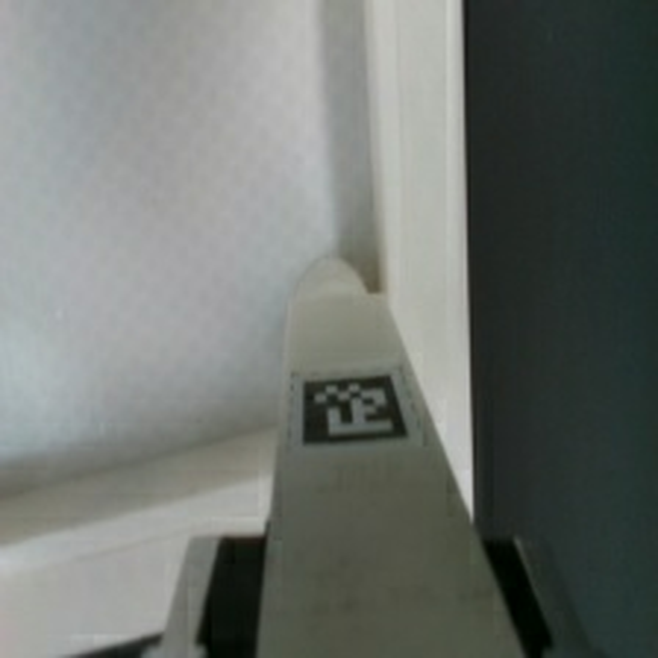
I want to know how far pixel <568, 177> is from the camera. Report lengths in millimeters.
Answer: 183 mm
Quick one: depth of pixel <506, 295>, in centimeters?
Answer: 18.9 cm
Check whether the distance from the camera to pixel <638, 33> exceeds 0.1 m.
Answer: Yes
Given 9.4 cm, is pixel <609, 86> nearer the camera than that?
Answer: No
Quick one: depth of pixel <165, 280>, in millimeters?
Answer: 176 mm
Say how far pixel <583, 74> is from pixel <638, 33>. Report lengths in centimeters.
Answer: 2.3 cm
